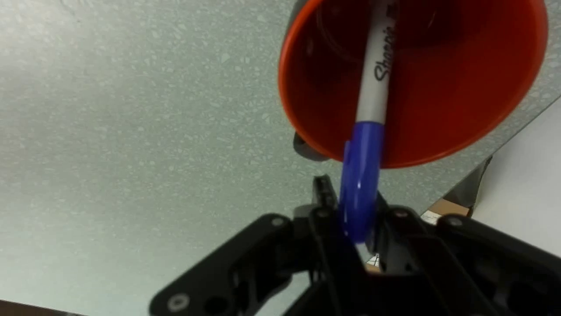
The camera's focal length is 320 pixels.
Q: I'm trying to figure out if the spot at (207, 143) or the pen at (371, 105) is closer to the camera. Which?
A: The pen at (371, 105)
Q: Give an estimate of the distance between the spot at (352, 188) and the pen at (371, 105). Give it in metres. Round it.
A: 0.04 m
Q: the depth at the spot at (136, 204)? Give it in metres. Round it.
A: 0.33 m
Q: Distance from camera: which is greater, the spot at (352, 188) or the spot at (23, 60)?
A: The spot at (23, 60)
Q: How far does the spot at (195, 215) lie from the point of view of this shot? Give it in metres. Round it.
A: 0.34 m
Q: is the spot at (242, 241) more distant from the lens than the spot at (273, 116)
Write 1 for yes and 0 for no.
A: 0
